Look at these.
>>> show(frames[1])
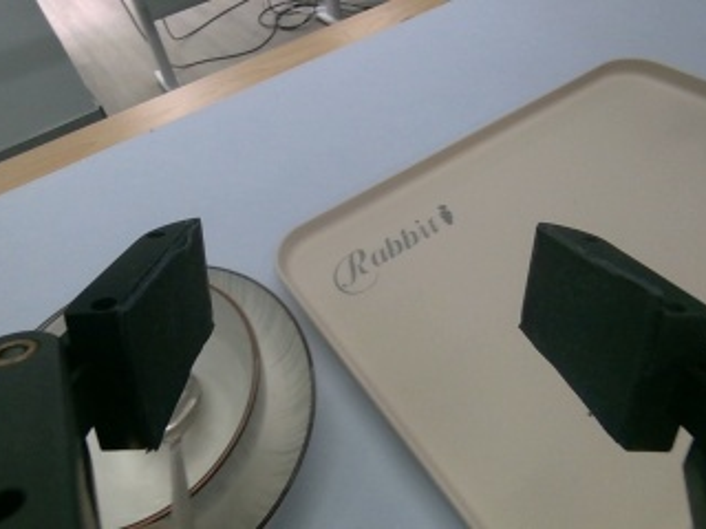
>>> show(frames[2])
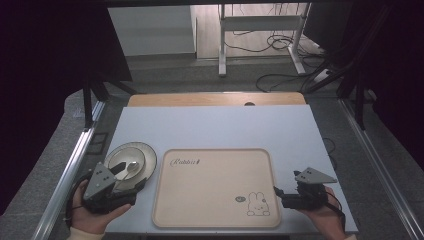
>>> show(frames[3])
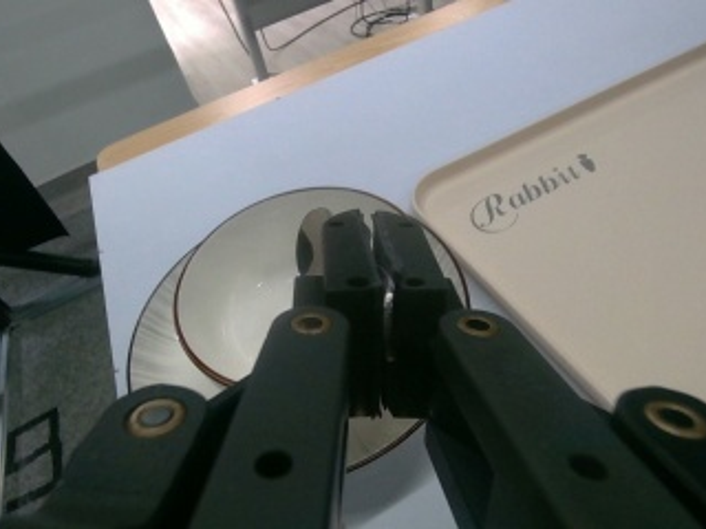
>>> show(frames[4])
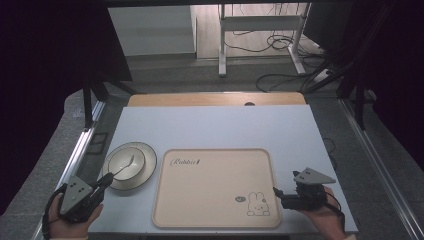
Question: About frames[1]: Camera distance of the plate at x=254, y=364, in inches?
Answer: about 7.7 inches

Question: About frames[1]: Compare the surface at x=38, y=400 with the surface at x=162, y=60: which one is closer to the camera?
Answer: the surface at x=38, y=400

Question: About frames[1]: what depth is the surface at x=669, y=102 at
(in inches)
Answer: about 15.6 inches

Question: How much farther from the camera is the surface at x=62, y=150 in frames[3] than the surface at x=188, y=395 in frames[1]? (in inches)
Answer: 53.9 inches

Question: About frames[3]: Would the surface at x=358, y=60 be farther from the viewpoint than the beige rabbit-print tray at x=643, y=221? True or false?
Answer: true

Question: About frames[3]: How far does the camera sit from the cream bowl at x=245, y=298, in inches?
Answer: about 9.8 inches

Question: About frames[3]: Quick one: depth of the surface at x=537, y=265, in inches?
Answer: about 11.0 inches

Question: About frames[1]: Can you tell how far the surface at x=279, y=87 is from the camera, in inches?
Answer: about 18.8 inches

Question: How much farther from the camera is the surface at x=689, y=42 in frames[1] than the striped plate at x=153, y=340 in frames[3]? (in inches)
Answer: 7.8 inches

